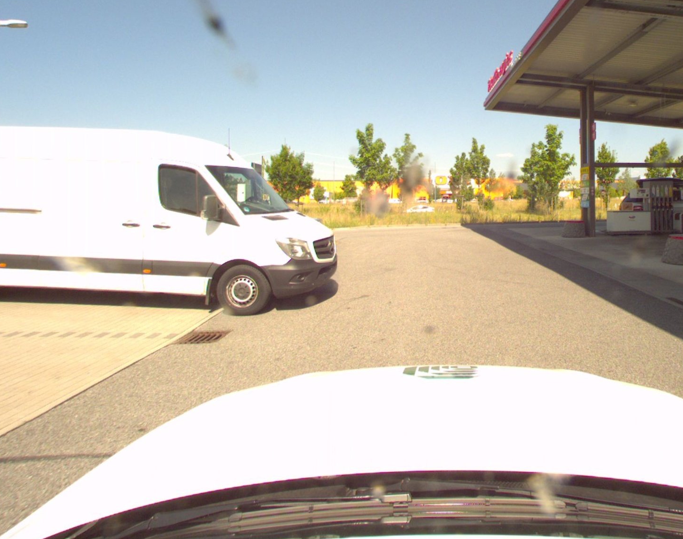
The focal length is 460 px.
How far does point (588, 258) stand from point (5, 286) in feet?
35.9

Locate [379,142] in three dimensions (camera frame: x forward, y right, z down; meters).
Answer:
(30.57, 2.71, -8.50)

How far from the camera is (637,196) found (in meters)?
15.0

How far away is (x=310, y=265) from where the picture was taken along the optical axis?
6.84 m

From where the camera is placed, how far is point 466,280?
831cm

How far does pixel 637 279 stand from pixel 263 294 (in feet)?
21.0

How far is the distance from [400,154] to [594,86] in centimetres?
1947

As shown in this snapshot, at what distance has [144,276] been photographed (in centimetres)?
716

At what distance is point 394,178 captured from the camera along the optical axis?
33.8 m

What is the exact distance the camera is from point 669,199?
48.5ft

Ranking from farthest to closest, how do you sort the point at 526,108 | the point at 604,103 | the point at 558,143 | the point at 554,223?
the point at 558,143
the point at 554,223
the point at 526,108
the point at 604,103

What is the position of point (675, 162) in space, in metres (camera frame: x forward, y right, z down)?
(14.42, 12.22, -3.69)

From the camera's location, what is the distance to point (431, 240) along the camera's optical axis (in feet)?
55.1

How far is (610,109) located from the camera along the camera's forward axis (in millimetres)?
19102

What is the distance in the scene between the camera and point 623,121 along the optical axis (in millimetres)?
19445

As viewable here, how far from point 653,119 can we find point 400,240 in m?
14.6

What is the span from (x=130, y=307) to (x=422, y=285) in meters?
4.44

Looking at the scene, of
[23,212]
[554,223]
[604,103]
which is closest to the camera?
[23,212]

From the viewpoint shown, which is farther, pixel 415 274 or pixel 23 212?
pixel 415 274

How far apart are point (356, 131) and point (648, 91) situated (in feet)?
61.0

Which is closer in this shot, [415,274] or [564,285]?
[564,285]

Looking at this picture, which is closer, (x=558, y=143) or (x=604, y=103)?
(x=604, y=103)

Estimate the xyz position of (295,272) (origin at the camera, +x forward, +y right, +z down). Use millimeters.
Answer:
(6663, -569, 16)
